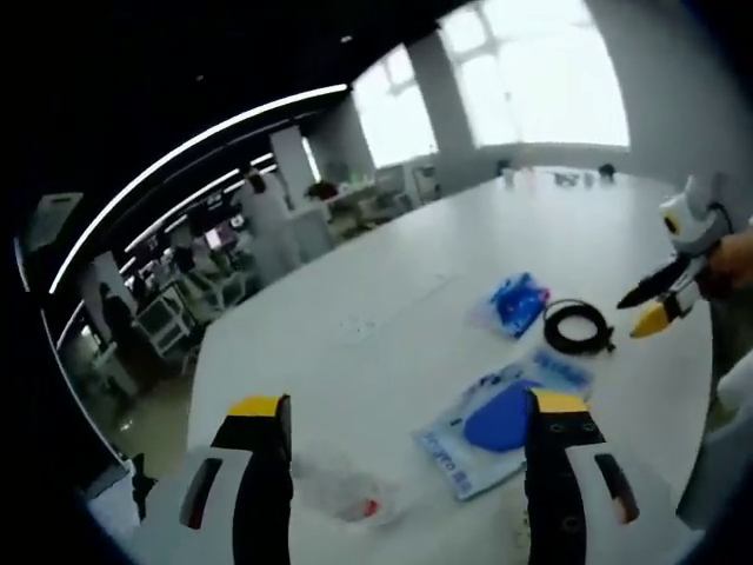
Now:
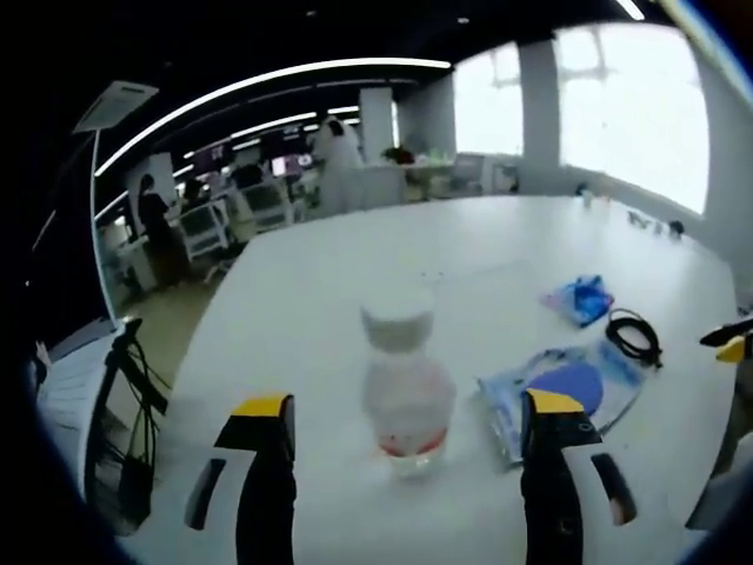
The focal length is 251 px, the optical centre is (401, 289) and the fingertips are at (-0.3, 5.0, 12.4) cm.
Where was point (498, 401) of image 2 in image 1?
[437, 449]
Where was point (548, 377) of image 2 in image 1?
[484, 410]
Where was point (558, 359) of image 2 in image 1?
[493, 385]
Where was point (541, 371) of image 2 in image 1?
[478, 404]
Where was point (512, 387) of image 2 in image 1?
[451, 430]
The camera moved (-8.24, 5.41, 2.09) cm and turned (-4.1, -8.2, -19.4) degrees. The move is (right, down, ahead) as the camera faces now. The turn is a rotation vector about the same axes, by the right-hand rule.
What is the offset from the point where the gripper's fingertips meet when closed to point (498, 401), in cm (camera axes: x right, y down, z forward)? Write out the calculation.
Same point in image 1: (437, 449)
Lens distortion: too large to triangulate
Depth ≈ 21.5 cm
Right of the camera ≈ 9.5 cm
Down from the camera ≈ 11.1 cm
Offset = (right, down, depth) − fingertips = (9.5, 11.1, 21.5) − (-0.3, 5.0, 12.4) = (9.8, 6.1, 9.1) cm
Between the fingers? no
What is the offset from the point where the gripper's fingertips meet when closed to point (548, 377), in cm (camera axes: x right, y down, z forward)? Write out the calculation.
Same point in image 1: (484, 410)
Lens distortion: too large to triangulate
Depth ≈ 23.9 cm
Right of the camera ≈ 16.9 cm
Down from the camera ≈ 10.1 cm
Offset = (right, down, depth) − fingertips = (16.9, 10.1, 23.9) − (-0.3, 5.0, 12.4) = (17.2, 5.1, 11.5) cm
Between the fingers? no
